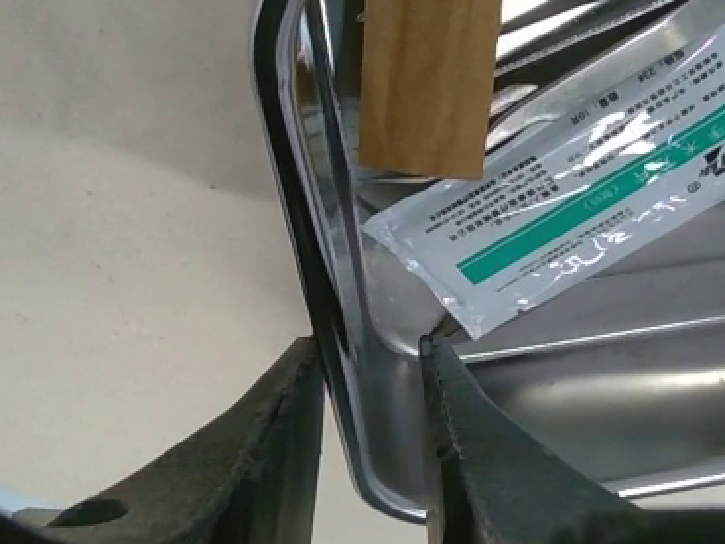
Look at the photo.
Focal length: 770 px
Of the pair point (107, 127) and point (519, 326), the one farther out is point (519, 326).
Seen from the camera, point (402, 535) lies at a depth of 29.2cm.
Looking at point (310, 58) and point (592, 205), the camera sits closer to point (310, 58).
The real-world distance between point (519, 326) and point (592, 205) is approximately 4.1cm.
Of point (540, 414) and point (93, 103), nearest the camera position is point (93, 103).
